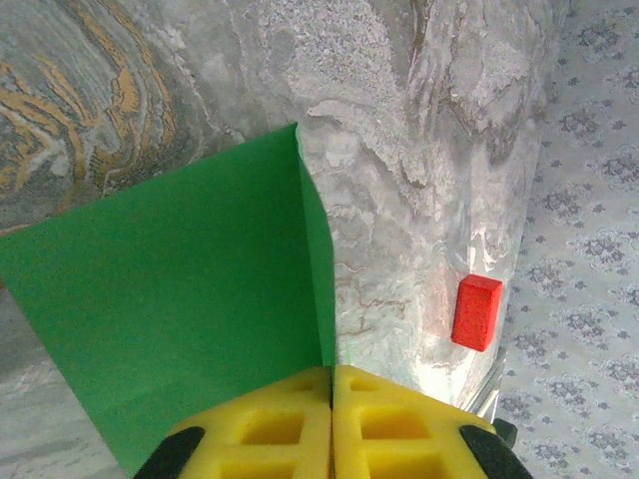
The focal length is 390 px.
How far does the hand need to go straight ahead to be even with the paper at (191, 299) in mm? A rough figure will do.
=> 27
By how much, and which way, is the paper at (191, 299) off to the side of the gripper in mm? A rough figure will do.
=> left 41
